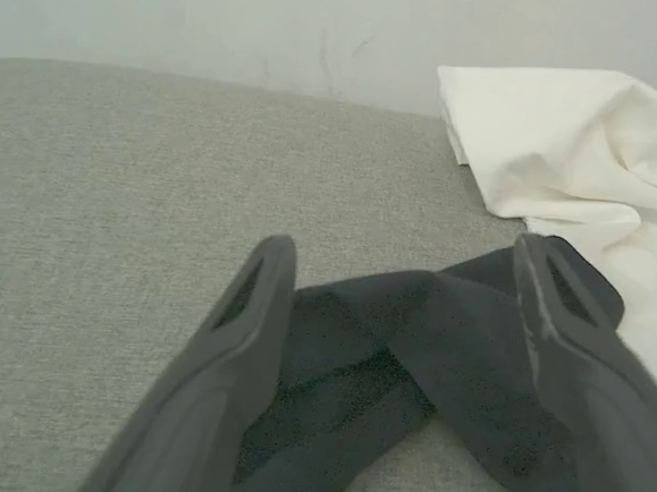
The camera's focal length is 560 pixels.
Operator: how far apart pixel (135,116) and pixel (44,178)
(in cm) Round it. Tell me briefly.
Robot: Roughly 8cm in a straight line.
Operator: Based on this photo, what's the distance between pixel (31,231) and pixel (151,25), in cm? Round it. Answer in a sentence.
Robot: My estimate is 35cm.
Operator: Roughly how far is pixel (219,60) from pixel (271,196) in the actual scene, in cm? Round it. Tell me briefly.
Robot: Looks like 32cm.
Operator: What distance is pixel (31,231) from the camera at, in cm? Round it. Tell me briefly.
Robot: 28cm, roughly.
